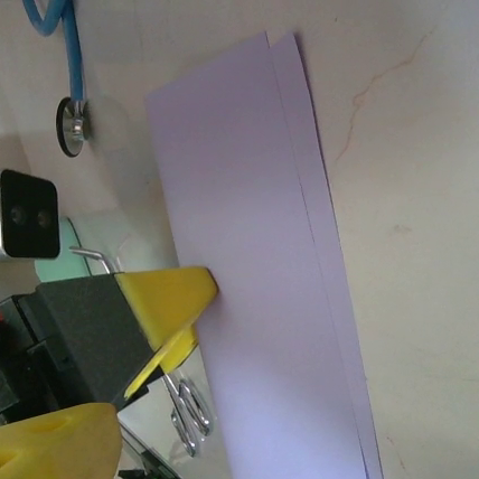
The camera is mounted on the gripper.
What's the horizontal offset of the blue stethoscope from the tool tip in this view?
18.4 cm to the left to line up with the blue stethoscope.
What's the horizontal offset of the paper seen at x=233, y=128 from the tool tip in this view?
3.2 cm to the left to line up with the paper.
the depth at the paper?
18.3 cm, roughly.
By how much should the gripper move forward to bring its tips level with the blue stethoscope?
It's 28.2 cm.
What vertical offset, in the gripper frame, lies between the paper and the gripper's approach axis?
4.2 cm up relative to the gripper axis.
